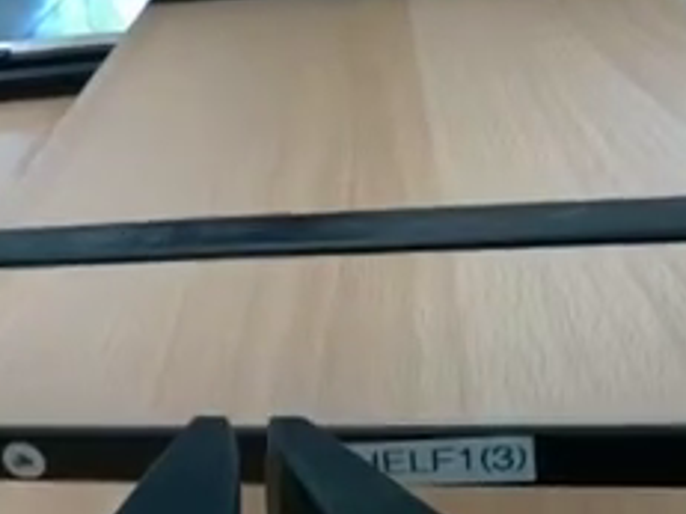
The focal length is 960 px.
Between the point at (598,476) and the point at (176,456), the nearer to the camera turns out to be the point at (176,456).
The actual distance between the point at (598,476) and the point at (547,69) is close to 6.4 in.
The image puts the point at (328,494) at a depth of 3.3 in.
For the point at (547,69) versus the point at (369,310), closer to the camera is the point at (369,310).
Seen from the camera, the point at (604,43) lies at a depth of 12.1 in.
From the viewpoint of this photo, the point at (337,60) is 12.4 in away.
